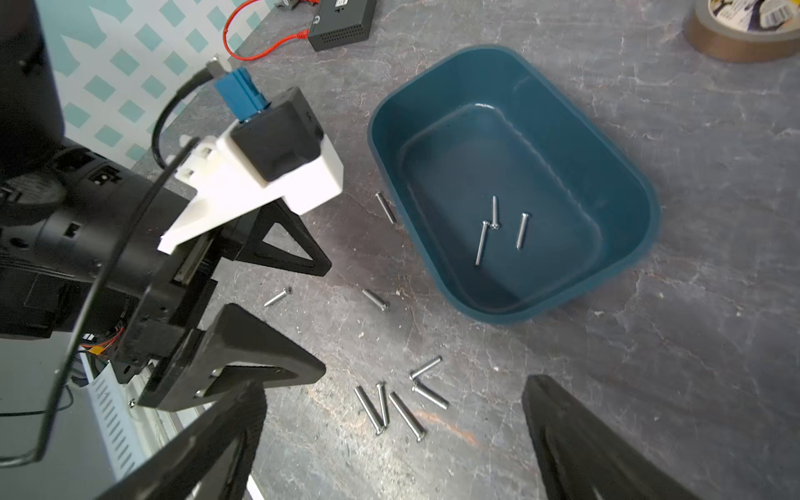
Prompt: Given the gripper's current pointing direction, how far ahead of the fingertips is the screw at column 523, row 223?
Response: The axial distance from the jaws to the screw at column 523, row 223 is 191 mm.

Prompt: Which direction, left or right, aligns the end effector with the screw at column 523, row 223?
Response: In the photo, the screw at column 523, row 223 is found to the right of the gripper.

